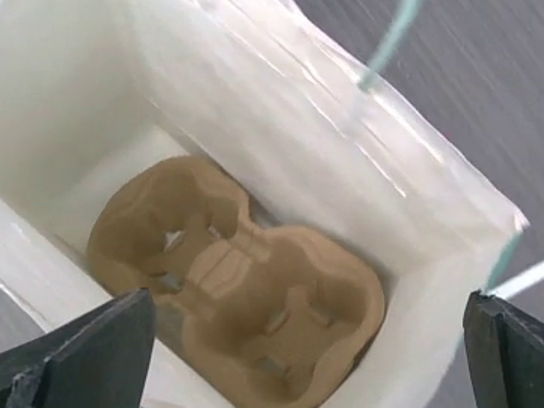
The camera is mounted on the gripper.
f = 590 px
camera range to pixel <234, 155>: 40.6 centimetres
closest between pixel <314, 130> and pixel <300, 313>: Pixel <314, 130>
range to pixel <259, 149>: 37.0 centimetres
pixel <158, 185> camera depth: 42.4 centimetres
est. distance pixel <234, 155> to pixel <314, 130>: 11.6 centimetres
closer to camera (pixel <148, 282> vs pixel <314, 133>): Pixel <314, 133>
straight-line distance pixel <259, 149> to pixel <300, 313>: 10.8 centimetres
